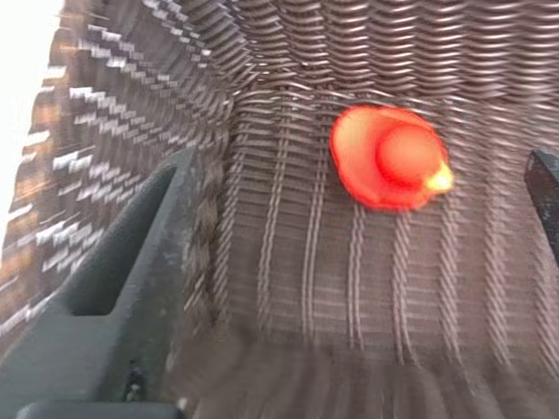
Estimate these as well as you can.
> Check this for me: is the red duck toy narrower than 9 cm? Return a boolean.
True
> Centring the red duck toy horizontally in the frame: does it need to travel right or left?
Left.
